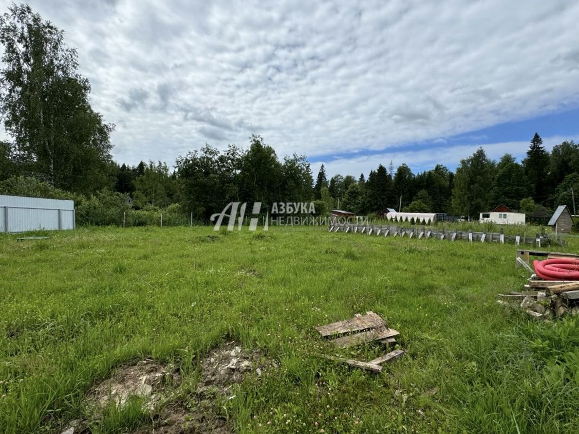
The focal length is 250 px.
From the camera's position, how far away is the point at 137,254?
820 centimetres

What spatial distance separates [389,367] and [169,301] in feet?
11.9

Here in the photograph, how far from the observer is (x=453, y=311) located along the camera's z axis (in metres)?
4.23

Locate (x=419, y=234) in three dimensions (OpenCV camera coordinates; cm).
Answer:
(789, 107, 1542)

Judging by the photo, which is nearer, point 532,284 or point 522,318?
point 522,318

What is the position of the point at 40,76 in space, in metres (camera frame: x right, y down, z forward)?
(-17.40, -9.82, 17.61)

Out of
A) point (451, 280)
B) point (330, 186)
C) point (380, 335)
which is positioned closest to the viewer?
point (380, 335)

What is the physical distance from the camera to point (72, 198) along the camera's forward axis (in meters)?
18.8

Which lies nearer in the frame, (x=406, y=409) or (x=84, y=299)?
(x=406, y=409)

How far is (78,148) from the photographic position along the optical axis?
19.2 metres

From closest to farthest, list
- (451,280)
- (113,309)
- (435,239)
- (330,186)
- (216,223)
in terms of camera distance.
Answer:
(113,309) → (451,280) → (435,239) → (216,223) → (330,186)

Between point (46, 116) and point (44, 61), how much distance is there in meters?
3.96

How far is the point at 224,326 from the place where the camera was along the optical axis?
360 centimetres

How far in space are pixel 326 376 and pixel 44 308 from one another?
4.38m

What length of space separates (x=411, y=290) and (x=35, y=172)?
26.0 meters

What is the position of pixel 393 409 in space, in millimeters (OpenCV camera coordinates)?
(923, 1722, 2252)

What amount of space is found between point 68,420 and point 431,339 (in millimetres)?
3881

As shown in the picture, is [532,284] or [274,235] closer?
[532,284]

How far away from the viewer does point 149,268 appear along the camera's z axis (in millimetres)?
6650

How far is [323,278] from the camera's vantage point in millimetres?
5941

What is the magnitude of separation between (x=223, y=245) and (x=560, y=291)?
383 inches

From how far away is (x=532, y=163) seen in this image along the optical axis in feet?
163

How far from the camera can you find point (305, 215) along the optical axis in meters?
33.7
